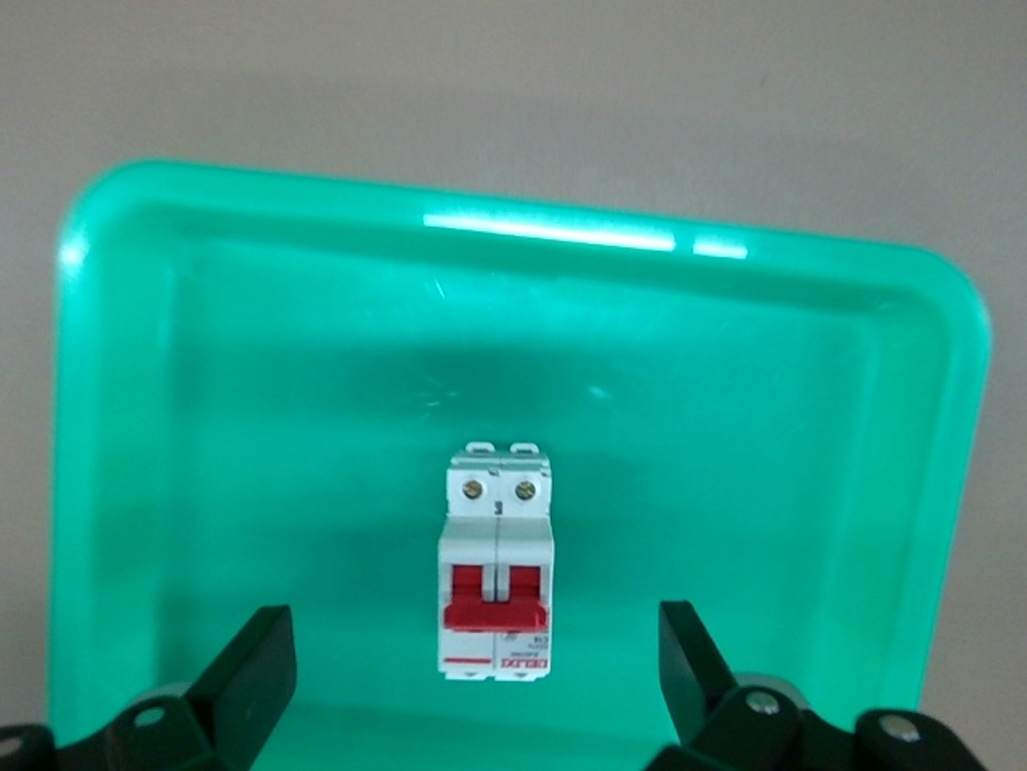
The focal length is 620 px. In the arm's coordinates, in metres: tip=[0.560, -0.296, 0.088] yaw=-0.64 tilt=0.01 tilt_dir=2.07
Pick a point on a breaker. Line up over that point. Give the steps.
Breaker: pixel (498, 562)
Spot straight below the gripper: (483, 567)
Gap right in the picture ≈ 0.005 m
Gap up in the picture ≈ 0.001 m
Picture right, in the arm's axes = (cos(yaw), sin(yaw)) = (cos(-0.64), sin(-0.64)) = (0.802, -0.597)
Picture up, in the arm's axes = (-sin(yaw), cos(yaw)) = (0.597, 0.802)
Move = gap right × picture right + gap up × picture up = 0.005 × (0.802, -0.597) + 0.001 × (0.597, 0.802) = (0.005, -0.002) m
New position = tip + move = (0.560, -0.296) + (0.005, -0.002) = (0.565, -0.298) m
Length of the move = √(0.005² + (-0.002)²) = 0.005 m
Lined up before moving (within 0.02 m)? 0.005 < 0.02, so yes
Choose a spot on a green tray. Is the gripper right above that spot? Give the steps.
Green tray: pixel (162, 402)
Spot straight below the gripper: (483, 567)
Gap right in the picture ≈ -0.133 m
Gap up in the picture ≈ 0.046 m
Picture right, in the arm's axes = (cos(yaw), sin(yaw)) = (cos(-0.64), sin(-0.64)) = (0.802, -0.597)
Picture up, in the arm's axes = (-sin(yaw), cos(yaw)) = (0.597, 0.802)
Move = gap right × picture right + gap up × picture up = -0.133 × (0.802, -0.597) + 0.046 × (0.597, 0.802) = (-0.079, 0.116) m
New position = tip + move = (0.560, -0.296) + (-0.079, 0.116) = (0.481, -0.180) m
Length of the move = √((-0.079)² + 0.116²) = 0.140 m
Lined up (within 0.02 m)? 0.140 ≥ 0.02, so no
